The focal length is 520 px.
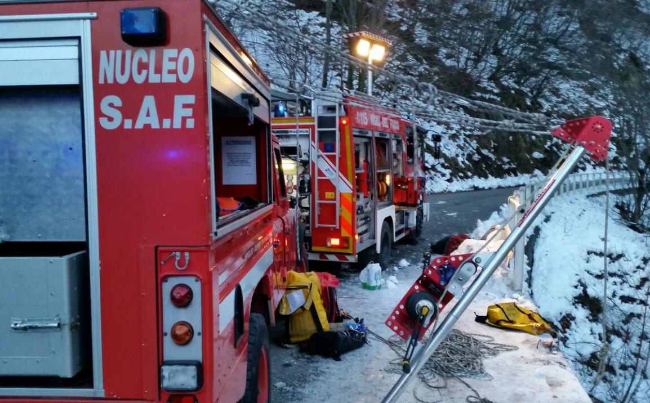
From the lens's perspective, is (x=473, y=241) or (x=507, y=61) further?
(x=507, y=61)

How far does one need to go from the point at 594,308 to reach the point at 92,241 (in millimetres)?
9855

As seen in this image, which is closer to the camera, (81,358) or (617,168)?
(81,358)

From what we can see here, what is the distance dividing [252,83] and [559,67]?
31.2m

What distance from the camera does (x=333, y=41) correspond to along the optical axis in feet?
77.0

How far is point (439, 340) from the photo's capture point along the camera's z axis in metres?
3.51

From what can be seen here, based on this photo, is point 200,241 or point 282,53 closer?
point 200,241

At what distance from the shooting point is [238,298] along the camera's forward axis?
3.05 m

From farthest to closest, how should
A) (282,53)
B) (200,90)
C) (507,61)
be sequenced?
(507,61) > (282,53) > (200,90)

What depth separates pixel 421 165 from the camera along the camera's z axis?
501 inches

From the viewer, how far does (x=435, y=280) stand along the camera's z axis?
3.80 m

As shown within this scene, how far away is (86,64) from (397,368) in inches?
161

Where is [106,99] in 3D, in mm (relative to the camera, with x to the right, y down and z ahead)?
(-1000, -469, 2365)

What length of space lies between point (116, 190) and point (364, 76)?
2019cm

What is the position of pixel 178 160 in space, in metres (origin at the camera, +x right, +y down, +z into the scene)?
(-0.67, -0.19, 2.37)

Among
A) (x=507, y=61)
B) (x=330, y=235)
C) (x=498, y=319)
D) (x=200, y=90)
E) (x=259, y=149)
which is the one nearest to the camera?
(x=200, y=90)

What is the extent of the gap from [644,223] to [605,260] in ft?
47.6

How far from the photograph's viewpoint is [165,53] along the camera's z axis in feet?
7.75

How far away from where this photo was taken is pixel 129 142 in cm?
237

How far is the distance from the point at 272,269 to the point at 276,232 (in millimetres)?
495

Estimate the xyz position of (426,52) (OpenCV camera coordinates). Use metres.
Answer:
(5.99, -8.82, 30.55)

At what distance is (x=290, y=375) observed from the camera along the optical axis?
5035 millimetres

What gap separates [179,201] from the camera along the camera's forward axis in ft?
7.77
